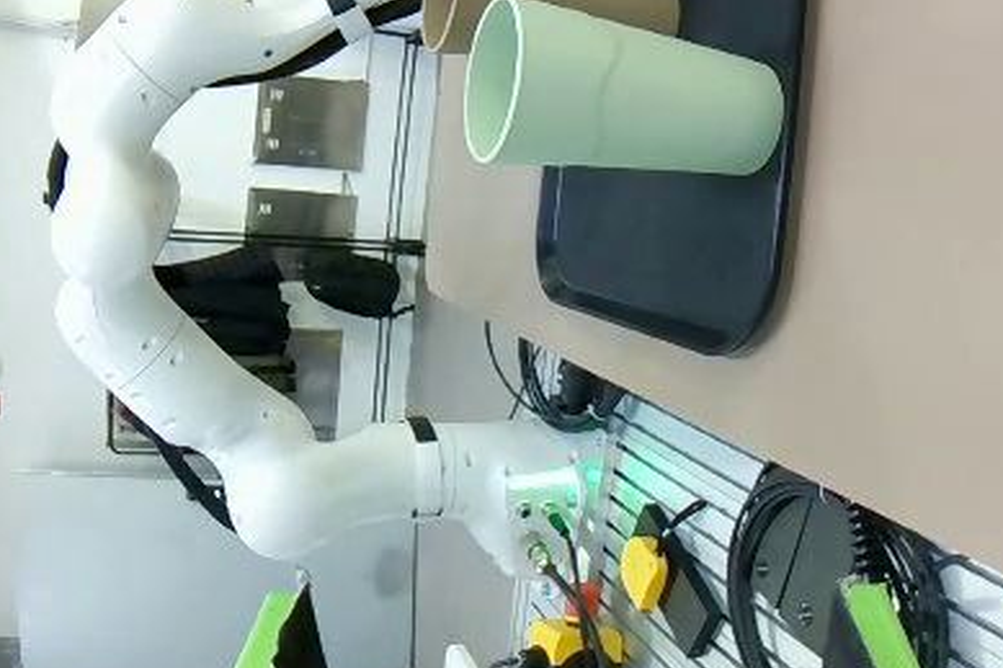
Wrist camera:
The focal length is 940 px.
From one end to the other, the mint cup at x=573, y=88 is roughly 0.171 m.
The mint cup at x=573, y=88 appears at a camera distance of 0.435 m.
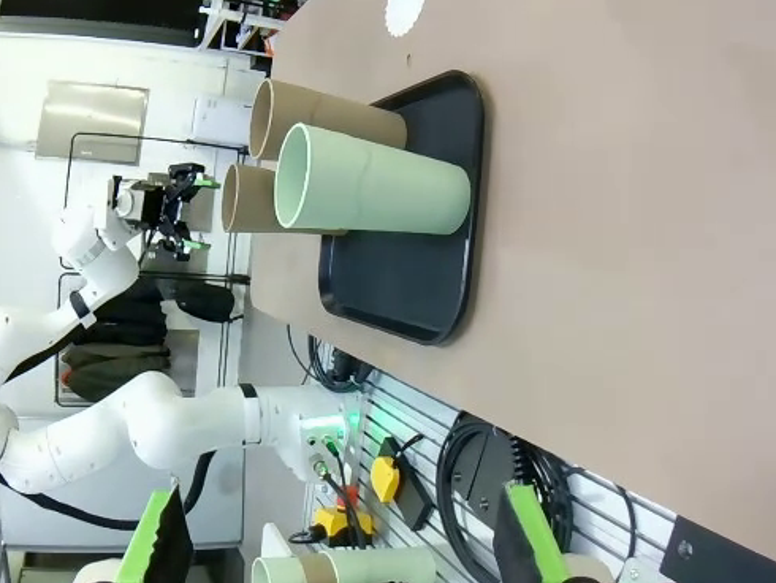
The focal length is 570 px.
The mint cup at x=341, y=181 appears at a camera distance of 0.434 m.
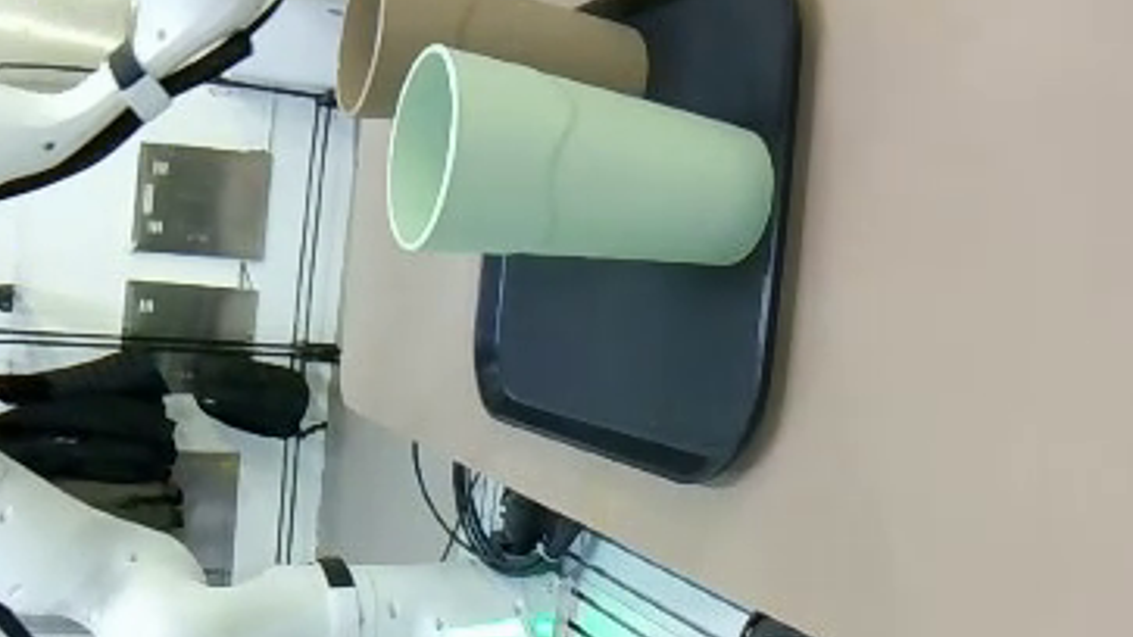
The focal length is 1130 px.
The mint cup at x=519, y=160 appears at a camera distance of 0.435 m.
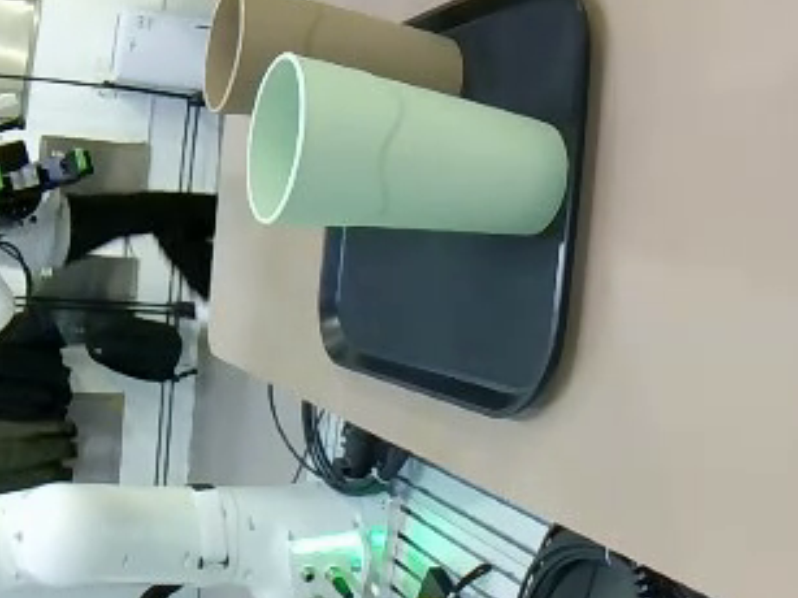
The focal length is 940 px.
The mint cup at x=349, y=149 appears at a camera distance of 0.434 m.
